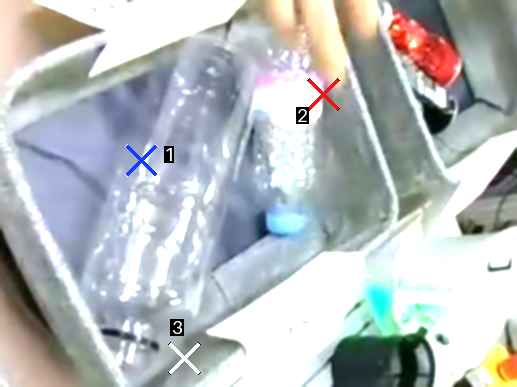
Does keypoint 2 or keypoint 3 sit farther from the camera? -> Keypoint 2.
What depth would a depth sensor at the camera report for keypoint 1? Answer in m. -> 0.509 meters.
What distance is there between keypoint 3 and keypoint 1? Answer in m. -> 0.151 meters.
